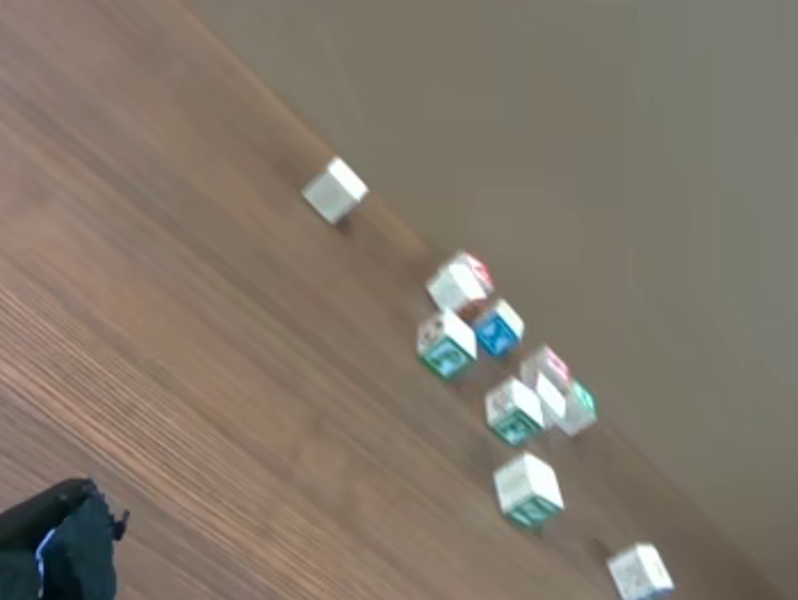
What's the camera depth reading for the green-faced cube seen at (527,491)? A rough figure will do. 47 cm
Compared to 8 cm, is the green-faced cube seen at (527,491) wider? no
